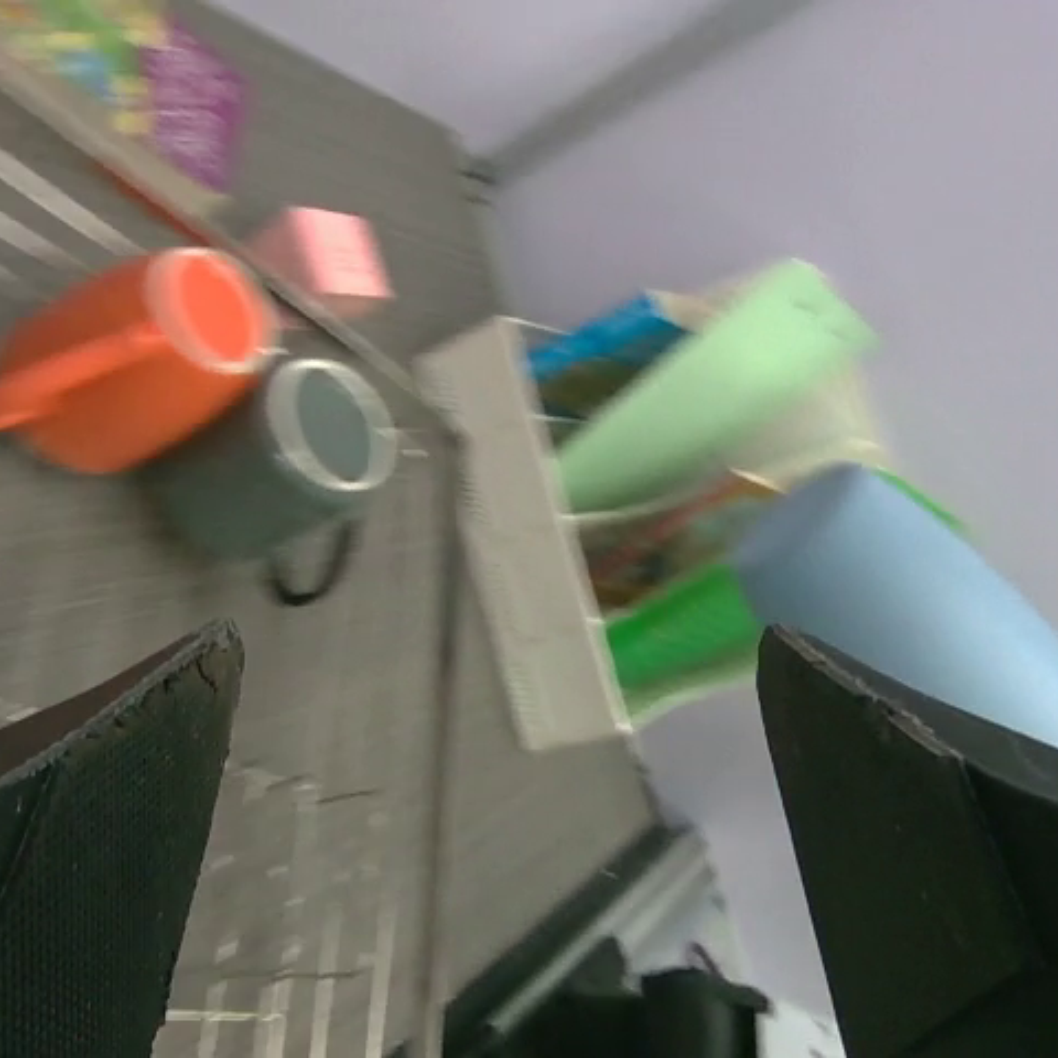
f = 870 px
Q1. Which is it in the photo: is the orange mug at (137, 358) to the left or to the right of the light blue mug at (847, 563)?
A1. left

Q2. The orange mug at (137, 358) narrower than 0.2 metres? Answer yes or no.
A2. yes

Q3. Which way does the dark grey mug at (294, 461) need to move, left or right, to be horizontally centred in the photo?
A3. right

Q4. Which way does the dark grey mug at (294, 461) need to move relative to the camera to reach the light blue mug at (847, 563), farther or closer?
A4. closer

